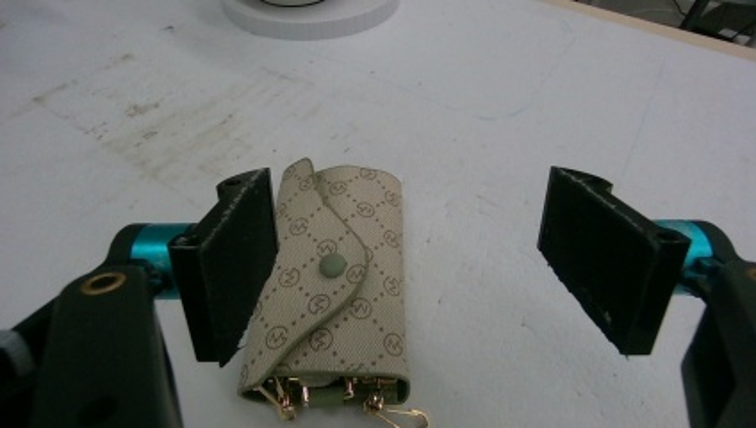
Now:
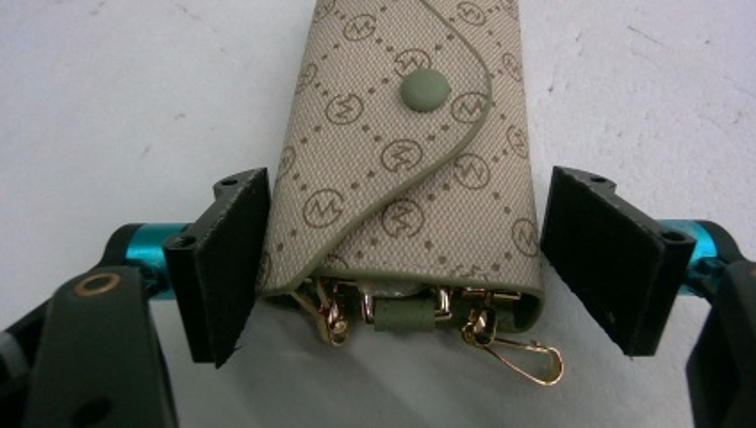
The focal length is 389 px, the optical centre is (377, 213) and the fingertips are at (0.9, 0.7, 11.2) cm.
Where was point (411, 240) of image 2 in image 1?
[325, 352]
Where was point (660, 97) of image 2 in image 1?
[496, 241]
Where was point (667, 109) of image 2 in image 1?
[500, 249]
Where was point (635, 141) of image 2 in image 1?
[479, 273]
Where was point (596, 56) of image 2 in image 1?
[456, 216]
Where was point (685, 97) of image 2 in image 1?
[511, 240]
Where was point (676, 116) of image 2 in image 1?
[505, 253]
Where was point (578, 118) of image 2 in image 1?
[444, 260]
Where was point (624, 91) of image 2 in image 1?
[474, 239]
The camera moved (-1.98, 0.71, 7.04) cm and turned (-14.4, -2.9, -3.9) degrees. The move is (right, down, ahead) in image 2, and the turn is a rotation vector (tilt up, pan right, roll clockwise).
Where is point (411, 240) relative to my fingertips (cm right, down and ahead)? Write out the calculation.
Same point in image 1: (325, 352)
Lens distortion: small
Corrected for the turn = (325, 352) rotated by (14.4, 2.9, 3.9) degrees = (342, 246)
Disparity in x = 342 - 411 = -69 px
Pixels from centre = 342 - 377 = -35 px
Depth = (focal length * move right - pixels from centre * move ahead) / disparity = (389 * (-1.98) - (-35) * 7.04) / (-69) = (-770.22 - (-246.4)) / (-69) = -523.82 / (-69) = 7.6 cm
Right of the camera = (x - centre x) * depth / focal length = (411 - 377) * 7.6 / 389 = 0.7 cm
Down from the camera = (y - centre y) * depth / focal length = (240 - 213) * 7.6 / 389 = 0.5 cm
Offset = (right, down, depth) - fingertips = (0.7, 0.5, 7.6) - (0.9, 0.7, 11.2) = (-0.2, -0.2, -3.6) cm
Would closing now pinch that exact spot? maybe
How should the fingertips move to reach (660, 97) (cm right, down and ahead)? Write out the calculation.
Same point in image 1: (496, 241)
Lens distortion: small
Corrected for the turn = (496, 241) rotated by (14.4, 2.9, 3.9) degrees = (521, 151)
Disparity in x = 521 - 660 = -139 px
Pixels from centre = 521 - 377 = 144 px
Depth = (focal length * move right - pixels from centre * move ahead) / disparity = (389 * (-1.98) - 144 * 7.04) / (-139) = (-770.22 - 1013.76) / (-139) = -1783.98 / (-139) = 12.8 cm
Right of the camera = (x - centre x) * depth / focal length = (660 - 377) * 12.8 / 389 = 9.3 cm
Down from the camera = (y - centre y) * depth / focal length = (97 - 213) * 12.8 / 389 = -3.8 cm
Offset = (right, down, depth) - fingertips = (9.3, -3.8, 12.8) - (0.9, 0.7, 11.2) = (8.4, -4.5, 1.6) cm
Would closing now pinch that exact spot? no
